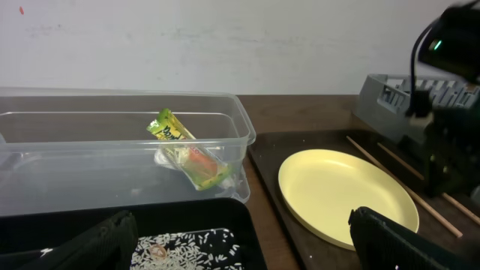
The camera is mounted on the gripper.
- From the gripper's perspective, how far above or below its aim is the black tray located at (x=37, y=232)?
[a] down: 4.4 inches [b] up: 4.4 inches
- a
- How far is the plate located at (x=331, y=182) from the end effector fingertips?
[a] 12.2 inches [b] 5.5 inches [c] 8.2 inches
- a
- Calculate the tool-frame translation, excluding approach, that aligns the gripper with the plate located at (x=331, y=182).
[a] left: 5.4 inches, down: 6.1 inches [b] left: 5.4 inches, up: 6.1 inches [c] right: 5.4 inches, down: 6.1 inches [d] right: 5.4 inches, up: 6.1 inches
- c
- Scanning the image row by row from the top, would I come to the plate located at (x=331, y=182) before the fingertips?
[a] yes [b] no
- a
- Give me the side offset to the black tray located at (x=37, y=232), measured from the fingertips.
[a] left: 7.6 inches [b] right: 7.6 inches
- a
